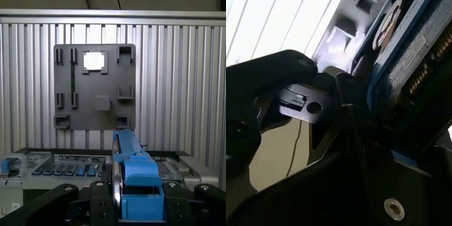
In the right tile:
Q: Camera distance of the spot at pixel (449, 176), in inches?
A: That's 3.5 in.
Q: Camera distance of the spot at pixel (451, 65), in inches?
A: That's 3.5 in.
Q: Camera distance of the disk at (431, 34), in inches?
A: That's 3.8 in.
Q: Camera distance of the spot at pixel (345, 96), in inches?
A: That's 4.4 in.
